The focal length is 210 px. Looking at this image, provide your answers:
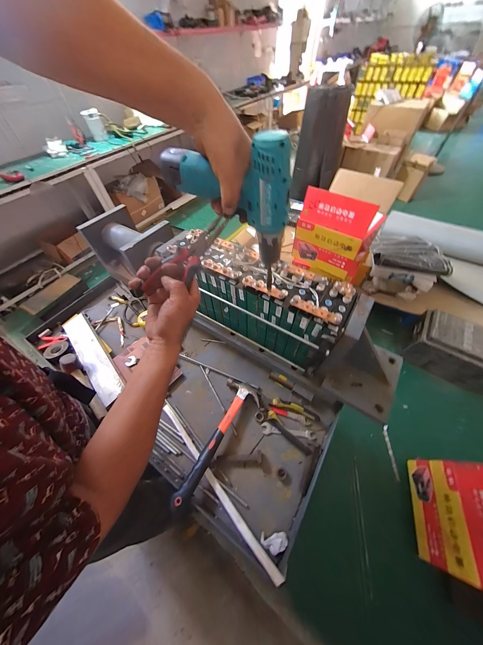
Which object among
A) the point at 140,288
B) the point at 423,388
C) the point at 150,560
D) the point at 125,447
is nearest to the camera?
the point at 125,447

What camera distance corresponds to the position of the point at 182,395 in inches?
25.42

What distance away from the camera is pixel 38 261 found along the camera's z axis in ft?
6.64

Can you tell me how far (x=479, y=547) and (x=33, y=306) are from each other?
8.991 feet

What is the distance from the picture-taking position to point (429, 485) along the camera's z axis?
852 millimetres

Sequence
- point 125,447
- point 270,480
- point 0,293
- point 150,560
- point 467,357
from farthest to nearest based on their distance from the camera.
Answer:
1. point 0,293
2. point 467,357
3. point 150,560
4. point 270,480
5. point 125,447

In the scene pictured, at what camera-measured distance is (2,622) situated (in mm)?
153

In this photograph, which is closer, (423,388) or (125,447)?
(125,447)

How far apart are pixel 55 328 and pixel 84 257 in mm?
1596

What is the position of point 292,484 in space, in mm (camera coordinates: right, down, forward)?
(125, 395, 500)

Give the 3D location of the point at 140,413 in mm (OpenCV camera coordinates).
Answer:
(-147, 133, 300)

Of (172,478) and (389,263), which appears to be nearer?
(172,478)

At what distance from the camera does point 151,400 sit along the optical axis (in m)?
0.31

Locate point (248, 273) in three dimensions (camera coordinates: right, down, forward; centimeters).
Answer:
(1.8, -12.5, 52.4)

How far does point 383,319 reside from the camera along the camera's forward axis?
5.120 feet

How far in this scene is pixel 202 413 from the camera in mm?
610

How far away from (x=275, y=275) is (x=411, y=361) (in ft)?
4.34

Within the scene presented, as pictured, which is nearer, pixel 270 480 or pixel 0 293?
pixel 270 480

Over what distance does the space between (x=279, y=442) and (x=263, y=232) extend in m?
0.52

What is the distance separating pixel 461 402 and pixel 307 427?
1168 millimetres

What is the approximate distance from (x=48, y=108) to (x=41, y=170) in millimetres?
521

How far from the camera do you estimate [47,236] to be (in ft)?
6.68

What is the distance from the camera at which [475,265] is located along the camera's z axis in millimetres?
1523
